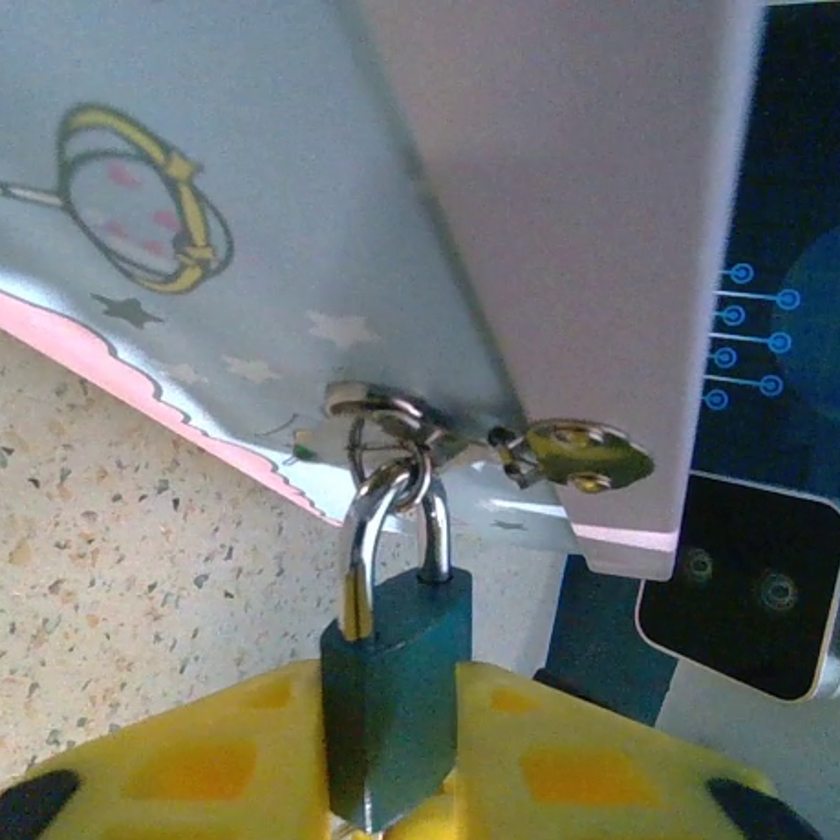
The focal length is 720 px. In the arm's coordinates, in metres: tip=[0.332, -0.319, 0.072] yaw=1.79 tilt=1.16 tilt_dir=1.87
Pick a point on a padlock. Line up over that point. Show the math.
Padlock: at (399, 639)
Spot straight below the gripper: (58, 588)
Gap right in the image ≈ -0.004 m
Gap up in the image ≈ 0.013 m (measured parallel to the ground, though from here the point appears below the landing spot)
Image right, in the arm's axes = (cos(yaw), sin(yaw)) = (cos(1.79), sin(1.79)) = (-0.217, 0.976)
Image up, in the arm's axes = (-sin(yaw), cos(yaw)) = (-0.976, -0.217)
Move = gap right * image right + gap up * image up = -0.004 * (-0.217, 0.976) + 0.013 * (-0.976, -0.217) = (-0.012, -0.007) m
Target = tip + move = (0.332, -0.319) + (-0.012, -0.007) = (0.320, -0.326) m
Distance to move = sqrt((-0.012)^2 + (-0.007)^2) = 0.014 m
Lined up before moving (within 0.02 m)? 0.014 < 0.02, so yes
